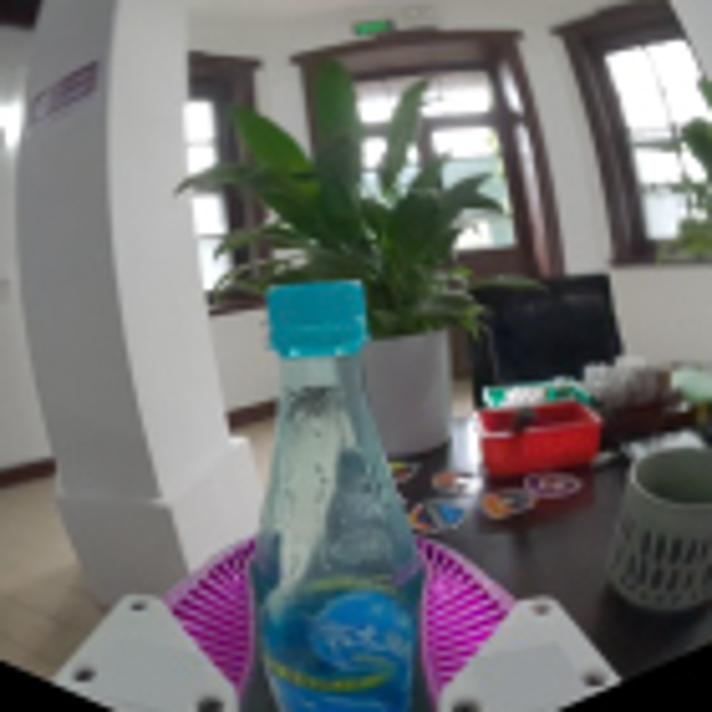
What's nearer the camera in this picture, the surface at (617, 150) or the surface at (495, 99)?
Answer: surface at (617, 150)
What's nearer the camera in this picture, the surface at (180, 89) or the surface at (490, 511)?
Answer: surface at (490, 511)
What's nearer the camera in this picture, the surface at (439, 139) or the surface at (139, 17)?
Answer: surface at (139, 17)
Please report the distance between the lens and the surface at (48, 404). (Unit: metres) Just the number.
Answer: 1.14
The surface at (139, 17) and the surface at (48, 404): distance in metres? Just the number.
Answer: 1.30
